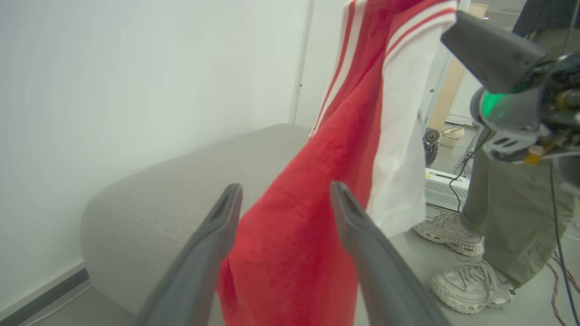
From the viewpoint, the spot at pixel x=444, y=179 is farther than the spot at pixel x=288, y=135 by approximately 11 inches.
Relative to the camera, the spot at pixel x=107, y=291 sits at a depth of 18 inches.
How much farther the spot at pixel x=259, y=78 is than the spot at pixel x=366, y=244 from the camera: 39 inches.
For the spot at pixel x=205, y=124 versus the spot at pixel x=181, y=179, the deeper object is the spot at pixel x=205, y=124.
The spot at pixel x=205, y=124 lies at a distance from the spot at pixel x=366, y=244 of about 36 inches.
